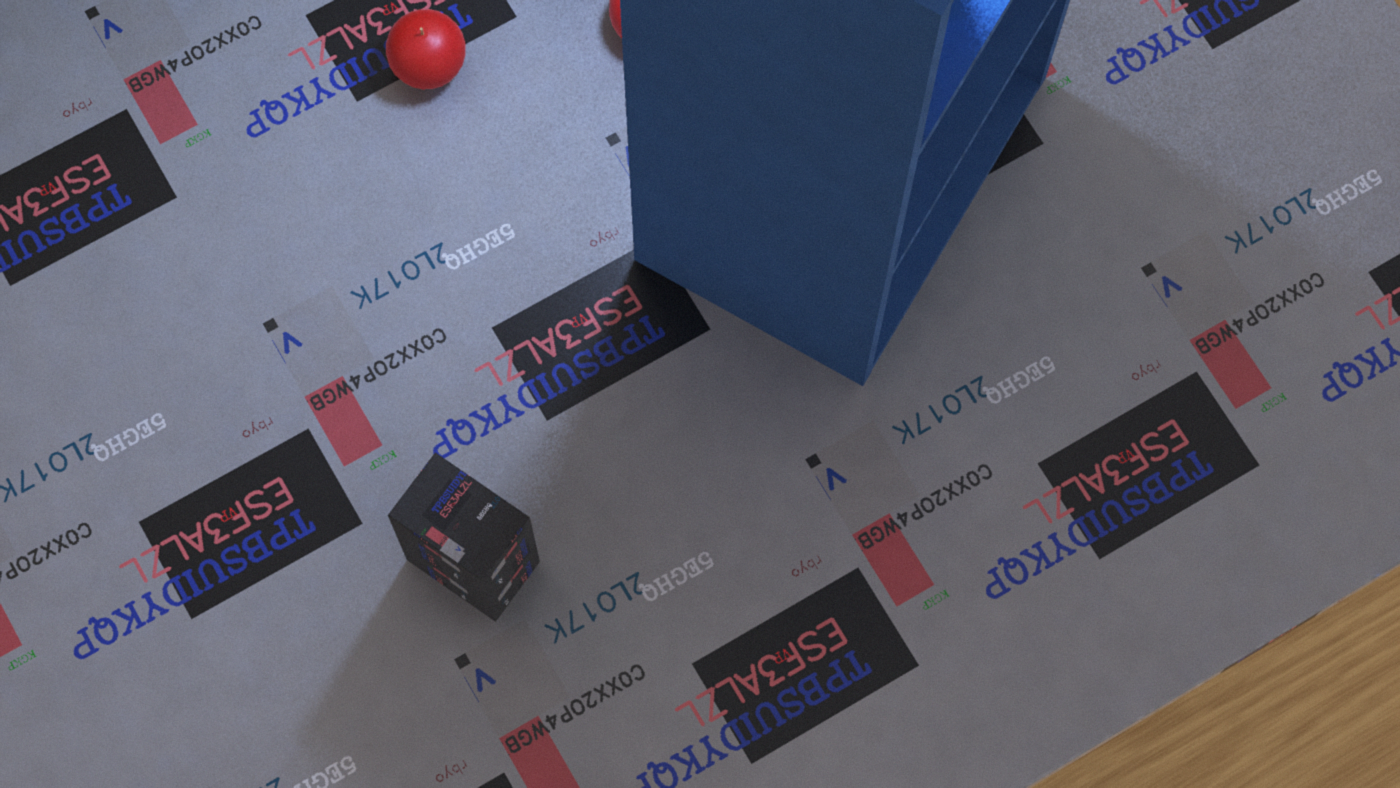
### Camera distance of the box @ 465,536? Report lengths in feet. Just the number.
6.8

### Camera distance of the spot at 1287,16? Report lengths in feet. Just the number.
7.7

### Camera distance of the spot at 772,474? Report lengths in feet. Just the number.
7.3

### Camera distance of the spot at 126,689? Report lengths in feet. Just the number.
7.2

### Camera distance of the spot at 763,785? Report lengths in feet. Just the number.
7.1

